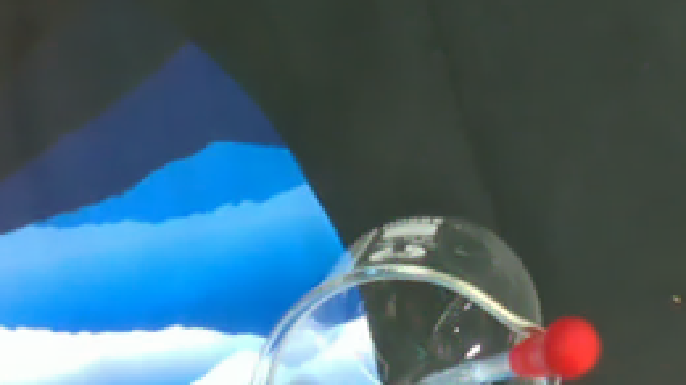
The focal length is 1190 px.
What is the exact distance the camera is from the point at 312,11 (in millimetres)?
403

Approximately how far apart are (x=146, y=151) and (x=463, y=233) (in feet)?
0.383

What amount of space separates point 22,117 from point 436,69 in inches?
5.76

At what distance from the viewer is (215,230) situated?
0.420 metres

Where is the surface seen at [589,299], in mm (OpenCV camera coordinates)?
(84, 36, 405)

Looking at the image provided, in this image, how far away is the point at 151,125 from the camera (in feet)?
1.370

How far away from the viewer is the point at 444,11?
1.300ft

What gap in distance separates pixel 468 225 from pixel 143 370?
129 mm

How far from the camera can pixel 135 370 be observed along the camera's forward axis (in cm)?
43.2

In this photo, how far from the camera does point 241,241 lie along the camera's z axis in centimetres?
41.9

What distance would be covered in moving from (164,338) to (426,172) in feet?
0.362

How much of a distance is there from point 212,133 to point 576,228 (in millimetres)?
129

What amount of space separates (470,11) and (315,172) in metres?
0.077

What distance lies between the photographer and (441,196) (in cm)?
40.7

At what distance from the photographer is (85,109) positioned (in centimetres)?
42.0

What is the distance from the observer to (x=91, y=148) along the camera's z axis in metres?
0.422

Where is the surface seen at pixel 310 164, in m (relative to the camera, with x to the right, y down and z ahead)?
(-0.011, -0.010, 0.412)

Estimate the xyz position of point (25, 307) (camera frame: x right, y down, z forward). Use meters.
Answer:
(-0.112, 0.040, 0.434)
